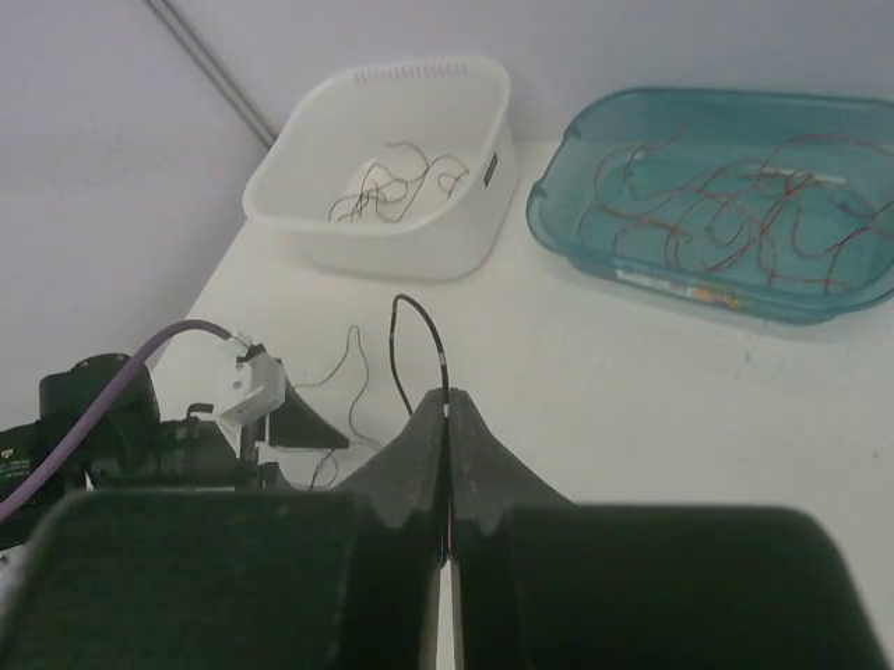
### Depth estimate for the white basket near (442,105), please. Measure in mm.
763 mm

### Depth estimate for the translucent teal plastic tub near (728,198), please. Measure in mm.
626 mm

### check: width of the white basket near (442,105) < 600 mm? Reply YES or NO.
YES

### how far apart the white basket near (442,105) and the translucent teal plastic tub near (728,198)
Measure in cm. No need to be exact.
40 cm

